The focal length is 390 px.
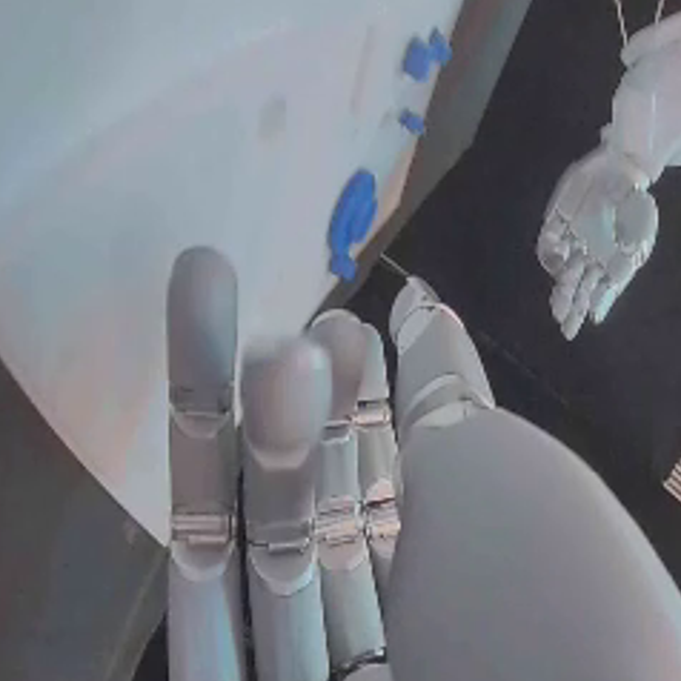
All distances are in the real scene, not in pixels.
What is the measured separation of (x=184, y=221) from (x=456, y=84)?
0.420 m

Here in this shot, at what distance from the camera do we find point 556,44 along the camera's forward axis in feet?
2.025

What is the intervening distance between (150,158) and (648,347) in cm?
120.0

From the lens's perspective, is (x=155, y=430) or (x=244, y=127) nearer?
(x=244, y=127)

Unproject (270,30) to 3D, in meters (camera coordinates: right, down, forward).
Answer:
(-0.034, -0.102, 0.147)

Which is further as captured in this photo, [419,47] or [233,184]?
[419,47]

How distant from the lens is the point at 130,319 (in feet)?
0.501

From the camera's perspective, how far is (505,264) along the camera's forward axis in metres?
1.015

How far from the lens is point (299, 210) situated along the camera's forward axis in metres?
0.254

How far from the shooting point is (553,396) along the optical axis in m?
1.051

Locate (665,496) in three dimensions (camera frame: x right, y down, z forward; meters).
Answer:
(1.096, 0.404, 0.940)

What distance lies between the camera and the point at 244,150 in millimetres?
174

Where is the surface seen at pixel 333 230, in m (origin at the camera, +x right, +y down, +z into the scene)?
(-0.007, -0.071, 0.315)

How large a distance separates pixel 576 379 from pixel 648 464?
0.383 metres

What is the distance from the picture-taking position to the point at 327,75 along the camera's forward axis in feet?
0.664

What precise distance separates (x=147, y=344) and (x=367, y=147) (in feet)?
0.696

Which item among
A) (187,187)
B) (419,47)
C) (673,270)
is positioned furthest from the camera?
(673,270)

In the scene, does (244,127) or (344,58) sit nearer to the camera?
(244,127)

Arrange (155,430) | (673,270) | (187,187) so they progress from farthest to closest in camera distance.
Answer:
1. (673,270)
2. (155,430)
3. (187,187)

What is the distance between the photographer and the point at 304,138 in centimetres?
21.7

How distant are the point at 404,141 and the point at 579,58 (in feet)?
1.781

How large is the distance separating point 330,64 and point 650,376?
116.2 cm

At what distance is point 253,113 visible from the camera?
16.7cm
